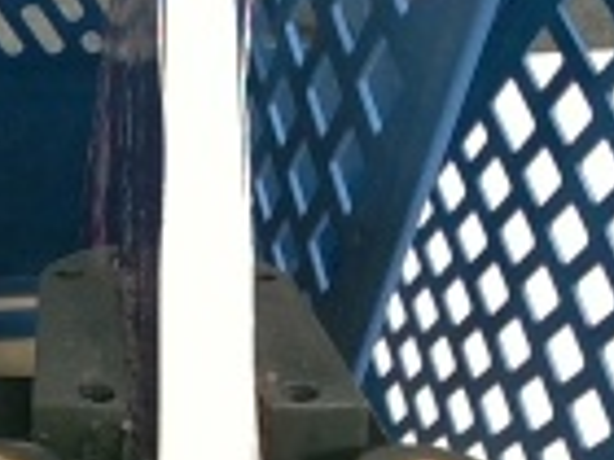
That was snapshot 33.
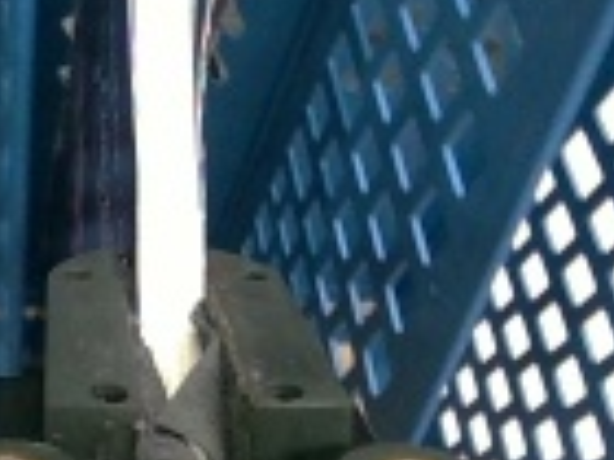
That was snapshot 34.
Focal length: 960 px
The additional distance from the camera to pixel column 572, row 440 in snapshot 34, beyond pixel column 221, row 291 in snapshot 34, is 194 millimetres.
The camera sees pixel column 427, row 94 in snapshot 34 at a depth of 202 millimetres.
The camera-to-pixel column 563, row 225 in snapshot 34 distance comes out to 324 millimetres.
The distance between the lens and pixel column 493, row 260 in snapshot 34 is 178 millimetres.
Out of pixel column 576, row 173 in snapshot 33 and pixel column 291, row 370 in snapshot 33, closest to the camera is pixel column 291, row 370 in snapshot 33.
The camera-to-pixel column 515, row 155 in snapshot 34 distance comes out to 171 millimetres.
